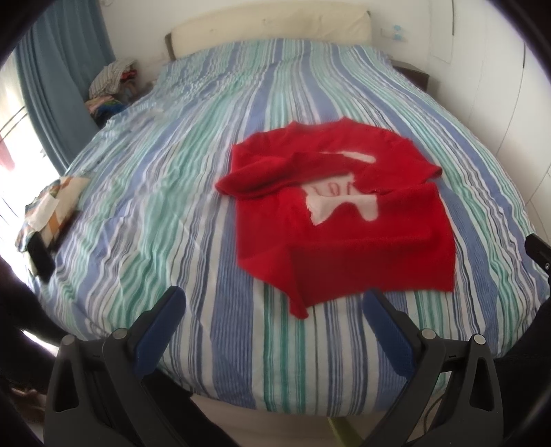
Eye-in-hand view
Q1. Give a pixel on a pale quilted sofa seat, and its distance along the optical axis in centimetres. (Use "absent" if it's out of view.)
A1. absent

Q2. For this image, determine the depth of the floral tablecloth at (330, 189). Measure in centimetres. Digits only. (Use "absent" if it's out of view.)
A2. absent

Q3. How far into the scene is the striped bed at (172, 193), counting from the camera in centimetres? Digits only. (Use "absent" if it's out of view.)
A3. 39.5

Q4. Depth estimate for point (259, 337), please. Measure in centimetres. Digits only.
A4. 22.8

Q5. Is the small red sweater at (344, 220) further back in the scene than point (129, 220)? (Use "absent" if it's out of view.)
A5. nope

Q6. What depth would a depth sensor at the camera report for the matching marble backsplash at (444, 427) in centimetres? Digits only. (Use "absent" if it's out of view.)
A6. absent

